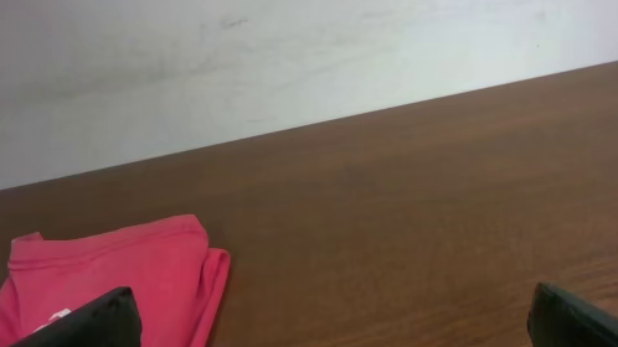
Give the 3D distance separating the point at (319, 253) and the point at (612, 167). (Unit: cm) 31.4 cm
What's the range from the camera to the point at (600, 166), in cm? 39.8 cm
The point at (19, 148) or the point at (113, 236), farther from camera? the point at (19, 148)
